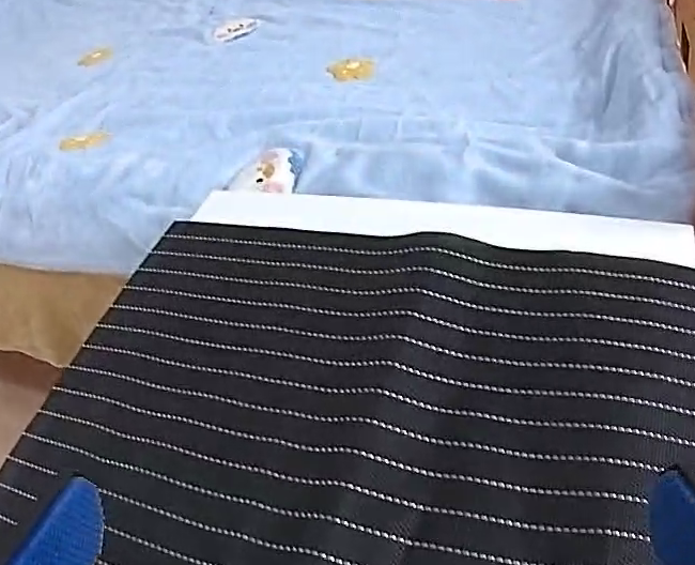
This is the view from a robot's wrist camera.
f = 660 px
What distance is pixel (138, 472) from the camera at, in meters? about 0.358 m
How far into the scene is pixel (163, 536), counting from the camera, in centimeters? about 32.5 cm
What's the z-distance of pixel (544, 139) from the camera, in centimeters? about 60.7 cm
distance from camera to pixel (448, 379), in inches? about 14.6 in
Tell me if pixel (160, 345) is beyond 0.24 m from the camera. yes
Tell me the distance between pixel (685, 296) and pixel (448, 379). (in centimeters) about 16.5 cm
